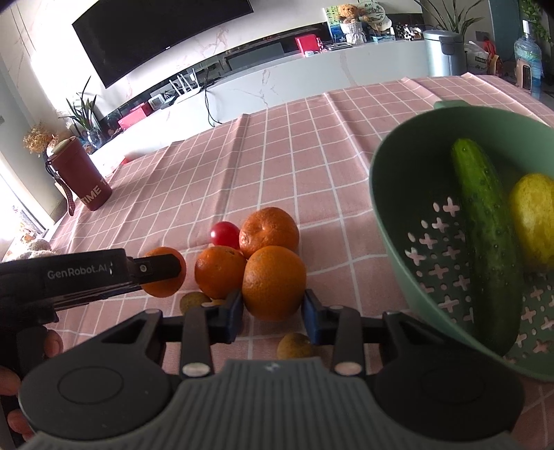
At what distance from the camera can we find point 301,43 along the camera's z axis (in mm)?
1326

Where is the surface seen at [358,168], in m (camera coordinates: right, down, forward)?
(0.089, -0.067, 0.254)

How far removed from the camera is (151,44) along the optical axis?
1.233 m

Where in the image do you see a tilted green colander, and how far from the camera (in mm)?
[450, 242], 163 mm

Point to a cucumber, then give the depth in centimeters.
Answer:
(485, 222), 11.1 centimeters

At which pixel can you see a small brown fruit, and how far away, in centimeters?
[294,346], 13.6 centimeters

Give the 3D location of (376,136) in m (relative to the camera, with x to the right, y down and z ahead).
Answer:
(0.127, -0.119, 0.287)

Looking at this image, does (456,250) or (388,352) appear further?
(456,250)

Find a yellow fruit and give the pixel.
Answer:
[535,218]

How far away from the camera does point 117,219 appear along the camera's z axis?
1.228ft

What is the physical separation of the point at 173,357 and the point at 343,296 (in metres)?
0.134

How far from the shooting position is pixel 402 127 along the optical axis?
143mm

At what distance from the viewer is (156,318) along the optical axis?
80 mm

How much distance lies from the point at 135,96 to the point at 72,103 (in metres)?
0.604

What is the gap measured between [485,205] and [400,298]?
0.080 meters

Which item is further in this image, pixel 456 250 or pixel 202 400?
pixel 456 250

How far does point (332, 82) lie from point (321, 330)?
1.639 meters

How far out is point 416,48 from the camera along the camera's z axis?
1.143m

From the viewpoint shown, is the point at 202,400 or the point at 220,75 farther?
the point at 220,75

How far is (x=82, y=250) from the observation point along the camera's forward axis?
347 mm

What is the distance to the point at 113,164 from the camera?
1643 millimetres
